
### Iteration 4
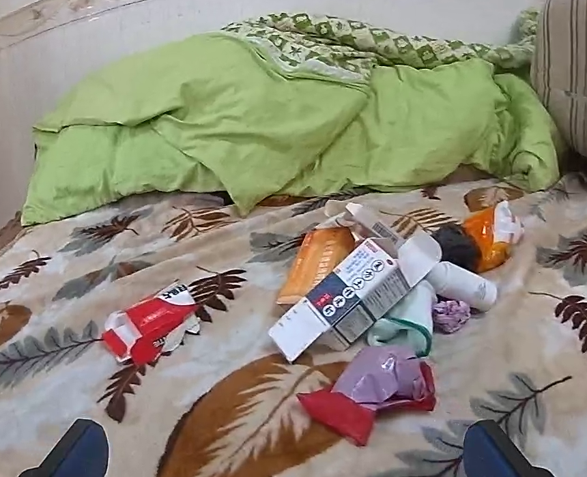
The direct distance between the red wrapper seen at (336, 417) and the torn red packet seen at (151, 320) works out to 18.1 cm.
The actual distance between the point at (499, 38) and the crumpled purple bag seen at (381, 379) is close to 121.3 cm.
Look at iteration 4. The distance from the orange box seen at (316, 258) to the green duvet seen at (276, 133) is 34.9 cm.

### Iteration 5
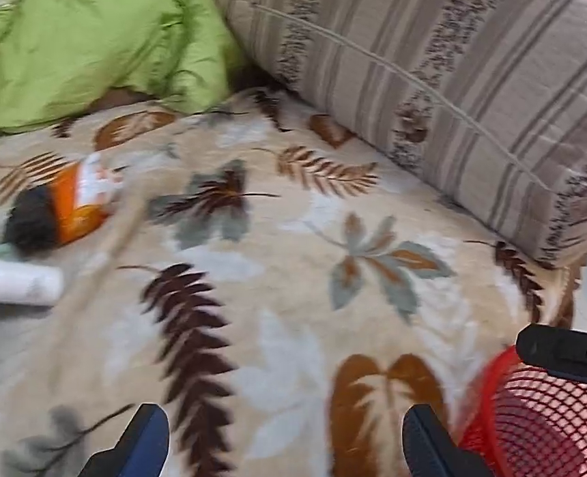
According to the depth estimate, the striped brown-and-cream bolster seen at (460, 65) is 47.1 cm from the camera.

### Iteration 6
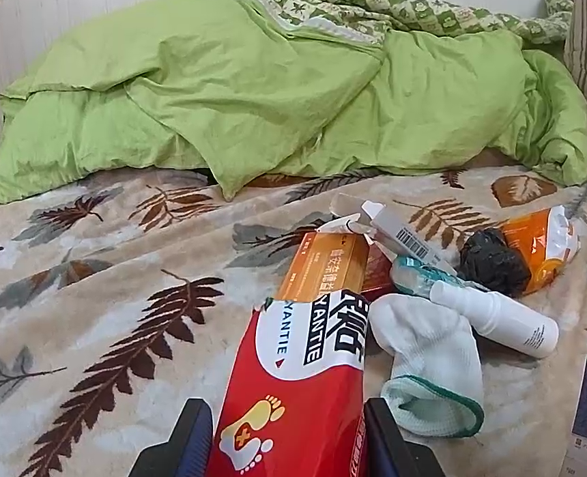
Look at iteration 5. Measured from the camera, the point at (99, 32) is 57.2 cm away.
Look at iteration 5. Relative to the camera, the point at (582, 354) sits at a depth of 13.8 cm.
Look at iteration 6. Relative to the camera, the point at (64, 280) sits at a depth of 35.9 cm.
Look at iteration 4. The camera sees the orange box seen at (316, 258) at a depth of 39.6 cm.
